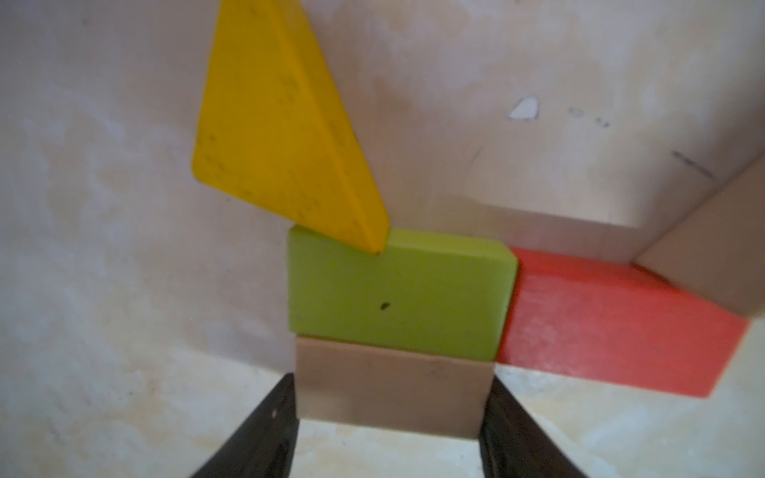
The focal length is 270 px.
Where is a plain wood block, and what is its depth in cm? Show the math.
Pixel: (365, 385)
Opposite edges: (295, 376), (485, 402)
Size in the image = √((485 - 295)² + (402 - 376)²) = 192 px
Real size ≈ 5.8 cm
Depth = focal length · real size / size in the image = 270 · 5.8 / 192 = 8.2 cm
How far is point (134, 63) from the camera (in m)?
0.075
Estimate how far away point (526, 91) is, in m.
0.069
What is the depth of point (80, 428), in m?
0.119
